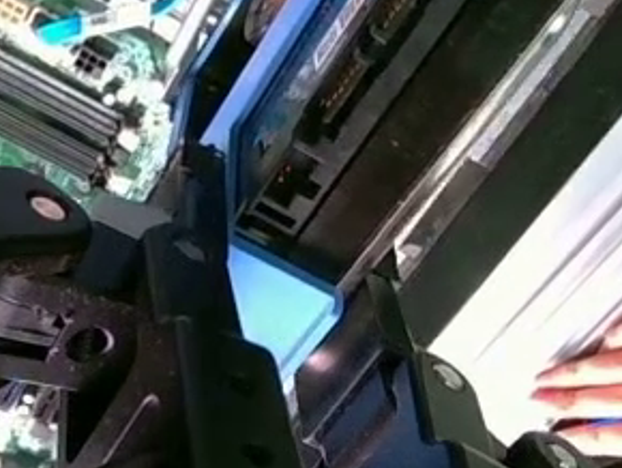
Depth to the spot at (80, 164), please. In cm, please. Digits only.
38.3

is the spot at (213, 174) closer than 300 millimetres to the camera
yes

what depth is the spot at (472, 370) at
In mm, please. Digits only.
477

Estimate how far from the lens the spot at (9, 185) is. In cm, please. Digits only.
10.5

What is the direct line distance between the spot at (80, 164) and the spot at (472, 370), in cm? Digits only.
24.2

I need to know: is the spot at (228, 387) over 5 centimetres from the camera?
yes

